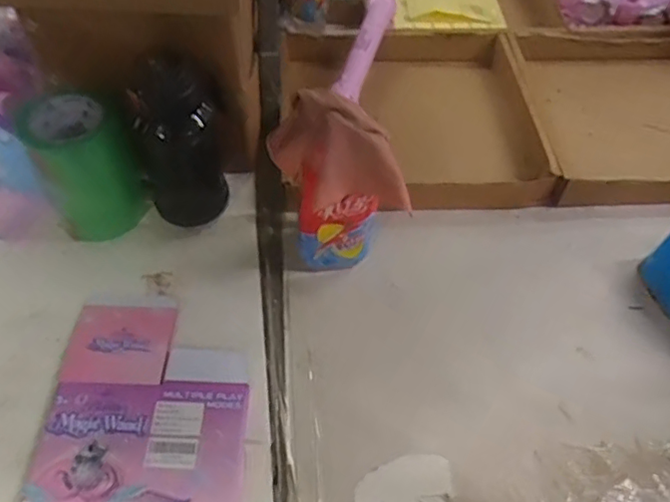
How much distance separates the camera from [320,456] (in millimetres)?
610

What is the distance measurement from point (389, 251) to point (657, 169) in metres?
0.576

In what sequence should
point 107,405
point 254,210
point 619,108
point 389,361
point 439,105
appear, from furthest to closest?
1. point 439,105
2. point 619,108
3. point 254,210
4. point 389,361
5. point 107,405

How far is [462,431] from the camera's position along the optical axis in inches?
25.01

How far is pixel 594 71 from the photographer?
105.2 cm

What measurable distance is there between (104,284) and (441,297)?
41.8cm

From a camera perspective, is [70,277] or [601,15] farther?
[601,15]

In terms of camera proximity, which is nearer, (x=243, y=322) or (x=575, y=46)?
(x=243, y=322)

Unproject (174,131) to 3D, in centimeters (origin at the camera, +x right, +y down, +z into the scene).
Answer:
(-18.4, -13.7, 67.9)

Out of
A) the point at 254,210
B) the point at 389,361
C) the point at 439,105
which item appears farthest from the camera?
the point at 439,105

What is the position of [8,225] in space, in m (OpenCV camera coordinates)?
(-0.435, -0.034, 0.788)

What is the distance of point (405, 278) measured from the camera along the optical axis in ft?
2.476

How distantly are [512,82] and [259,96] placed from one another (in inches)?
16.12

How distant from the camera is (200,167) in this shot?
2.436 ft

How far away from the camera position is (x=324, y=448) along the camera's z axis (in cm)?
61.5

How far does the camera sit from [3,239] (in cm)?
77.5

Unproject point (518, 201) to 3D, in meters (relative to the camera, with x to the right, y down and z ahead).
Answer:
(0.255, -0.069, 0.822)

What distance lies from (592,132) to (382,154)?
50.8 centimetres

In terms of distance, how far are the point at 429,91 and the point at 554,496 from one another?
2.343ft

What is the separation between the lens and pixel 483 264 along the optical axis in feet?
2.557

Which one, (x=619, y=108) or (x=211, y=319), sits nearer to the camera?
(x=211, y=319)

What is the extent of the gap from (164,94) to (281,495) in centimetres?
44.0

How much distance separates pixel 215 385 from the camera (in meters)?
0.642
